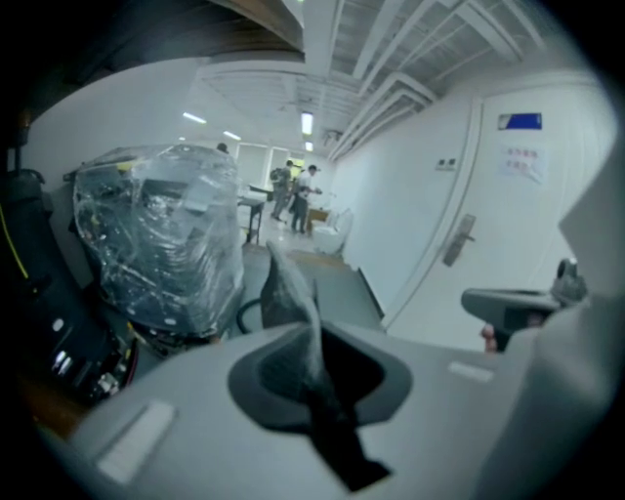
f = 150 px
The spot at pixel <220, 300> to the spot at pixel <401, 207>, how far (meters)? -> That's roughly 1.683 meters.
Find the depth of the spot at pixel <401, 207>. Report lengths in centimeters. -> Maybe 134.4 centimeters.
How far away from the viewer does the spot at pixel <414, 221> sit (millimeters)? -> About 1132 millimeters from the camera.
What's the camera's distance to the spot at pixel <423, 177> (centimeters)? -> The spot at pixel <423, 177> sits about 105.8 centimeters away.
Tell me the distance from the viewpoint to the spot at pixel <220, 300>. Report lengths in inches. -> About 25.5 inches.
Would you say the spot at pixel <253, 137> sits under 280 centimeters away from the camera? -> no
